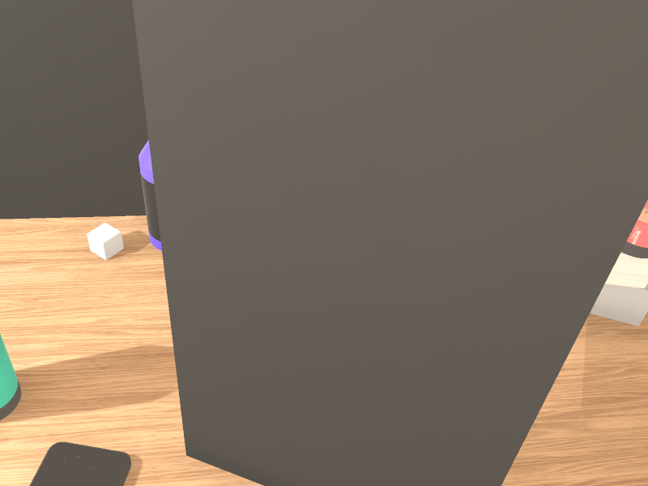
Estimate how far from the lens point (458, 480) is. Answer in centimeters. Number only.
Answer:
45.6
Estimate how far from the lens point (173, 406) is. Answer in centimeters. Number only.
Answer:
61.4
Estimate how far from the lens the block @ (105, 240) is. Answer in centimeters. Number only.
Answer:
74.0
